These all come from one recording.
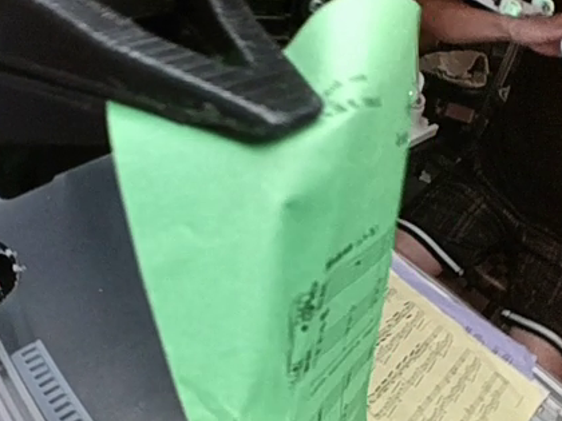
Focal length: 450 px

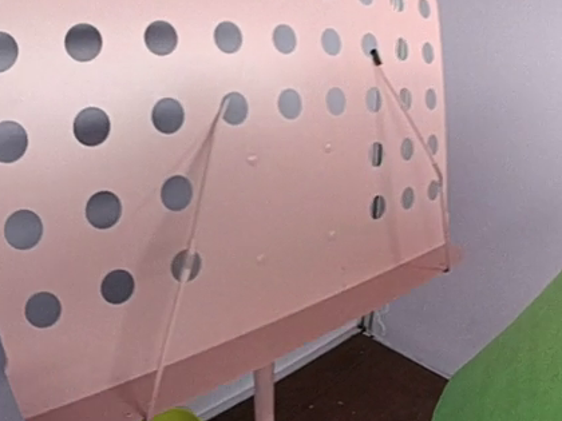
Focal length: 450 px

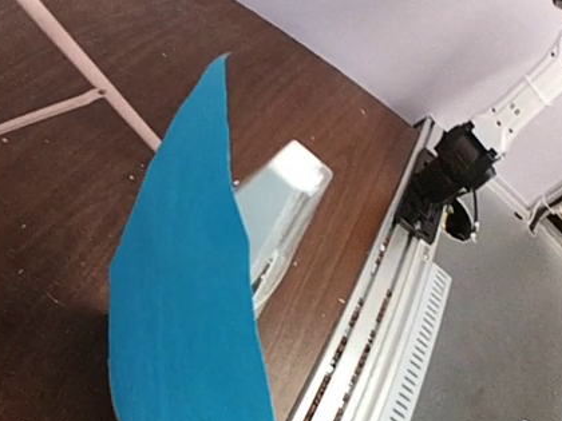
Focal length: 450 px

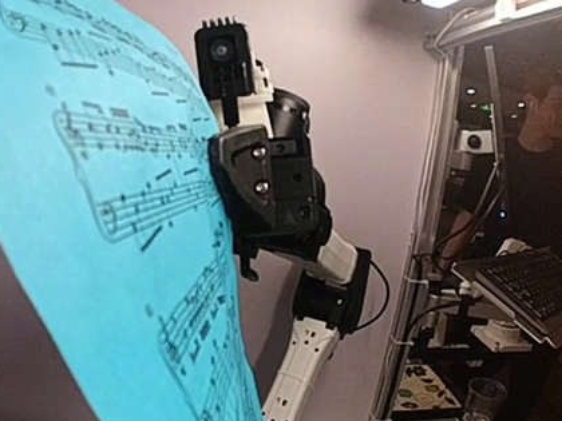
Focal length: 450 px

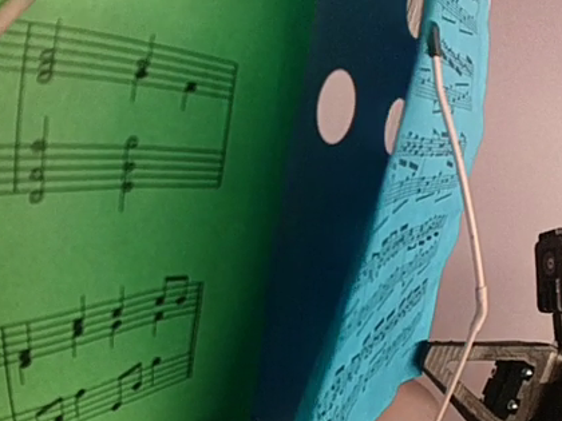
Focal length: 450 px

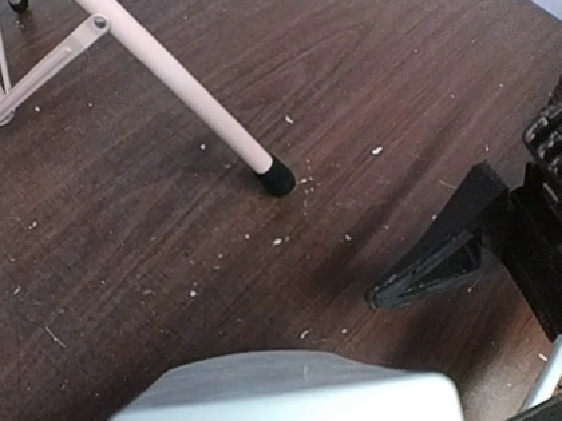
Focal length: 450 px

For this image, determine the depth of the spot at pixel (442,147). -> The depth is 32.8 cm.
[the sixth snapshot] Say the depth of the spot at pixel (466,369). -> It's about 24.3 cm away.
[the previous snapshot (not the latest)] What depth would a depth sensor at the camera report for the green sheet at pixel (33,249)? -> Maybe 5.7 cm.
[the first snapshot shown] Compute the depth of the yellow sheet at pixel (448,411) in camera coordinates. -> Roughly 44.0 cm.
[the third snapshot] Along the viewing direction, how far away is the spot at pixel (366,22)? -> Somewhere near 76.5 cm.
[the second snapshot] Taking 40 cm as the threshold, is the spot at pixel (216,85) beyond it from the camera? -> No
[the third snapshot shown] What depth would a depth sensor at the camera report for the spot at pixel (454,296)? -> Roughly 58.9 cm.
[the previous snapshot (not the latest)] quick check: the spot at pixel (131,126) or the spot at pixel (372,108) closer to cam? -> The spot at pixel (131,126) is the nearer one.
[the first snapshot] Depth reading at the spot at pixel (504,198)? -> Maybe 82.9 cm.
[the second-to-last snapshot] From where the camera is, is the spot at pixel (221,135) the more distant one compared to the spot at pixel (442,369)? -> No
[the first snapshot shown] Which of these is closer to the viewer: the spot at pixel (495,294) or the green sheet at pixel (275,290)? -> The green sheet at pixel (275,290) is nearer.
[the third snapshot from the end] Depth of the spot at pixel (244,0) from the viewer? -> Around 63.0 cm.
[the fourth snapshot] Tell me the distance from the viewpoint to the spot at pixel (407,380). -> Estimated at 100.5 cm.
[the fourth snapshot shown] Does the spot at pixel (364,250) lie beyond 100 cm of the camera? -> No
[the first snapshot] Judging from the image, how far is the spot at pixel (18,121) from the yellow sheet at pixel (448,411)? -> It comes to 49.2 cm.
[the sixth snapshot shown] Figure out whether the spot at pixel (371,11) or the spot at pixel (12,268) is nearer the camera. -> The spot at pixel (12,268), I think.
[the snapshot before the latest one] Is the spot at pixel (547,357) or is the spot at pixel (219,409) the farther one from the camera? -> The farther one is the spot at pixel (547,357).
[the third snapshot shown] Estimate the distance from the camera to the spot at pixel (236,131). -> It's about 58.0 cm away.
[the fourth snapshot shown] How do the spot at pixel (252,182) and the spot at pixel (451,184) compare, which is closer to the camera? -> It looks like the spot at pixel (252,182) is nearer.
